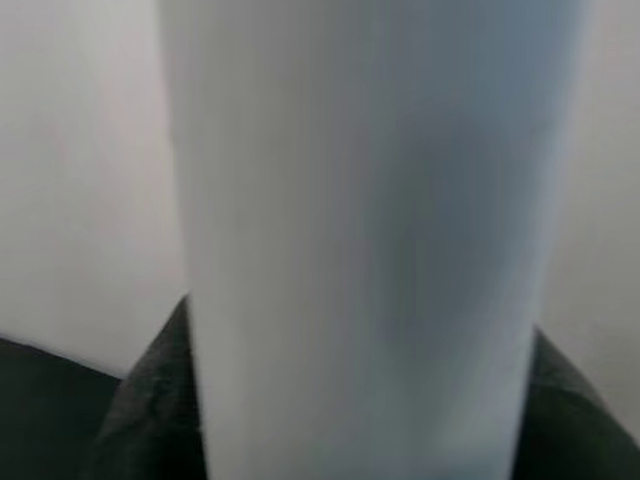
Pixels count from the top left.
Q1. Estimate how far the surface at (578, 396) lies from the surface at (477, 121) in the physical scene.
(a) 84 mm
(b) 42 mm
A1. b

Q2. please estimate depth for the surface at (338, 264)
(a) 13 mm
(b) 23 mm
(c) 69 mm
(d) 40 mm
A2. c

Q3. What's the range from the camera to the surface at (405, 93)?
(a) 37 mm
(b) 65 mm
A3. b

Q4. From the camera's point of view, is the surface at (477, 121) more than 200 mm away?
(a) No
(b) Yes
A4. a

Q5. I want to know how far the surface at (338, 264) is from the surface at (347, 4).
(a) 259 mm
(b) 72 mm
(c) 38 mm
(d) 136 mm
A5. c

Q6. Q: distance between the surface at (321, 160) and the surface at (405, 93)?
A6. 14 mm

